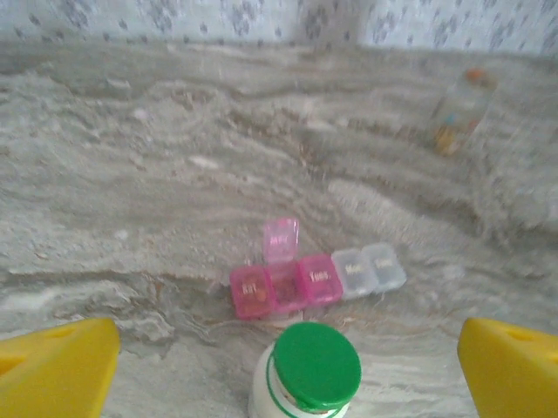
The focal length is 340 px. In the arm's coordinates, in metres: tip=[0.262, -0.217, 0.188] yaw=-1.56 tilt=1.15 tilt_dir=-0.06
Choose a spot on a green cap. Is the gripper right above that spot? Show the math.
Green cap: at (316, 367)
Spot straight below the gripper: (259, 402)
Offset right in the image ≈ 0.022 m
Offset up in the image ≈ 0.009 m
Image right, in the arm's axes = (cos(yaw), sin(yaw)) = (cos(-1.56), sin(-1.56)) = (0.011, -1.000)
Image up, in the arm's axes = (-sin(yaw), cos(yaw)) = (1.000, 0.011)
Move = offset right * image right + offset up * image up = 0.022 * (0.011, -1.000) + 0.009 * (1.000, 0.011) = (0.009, -0.022) m
Target = tip + move = (0.262, -0.217) + (0.009, -0.022) = (0.271, -0.239) m
Length of the move = sqrt(0.009^2 + (-0.022)^2) = 0.024 m
Lined up (within 0.02 m)? 0.024 >= 0.02, so no
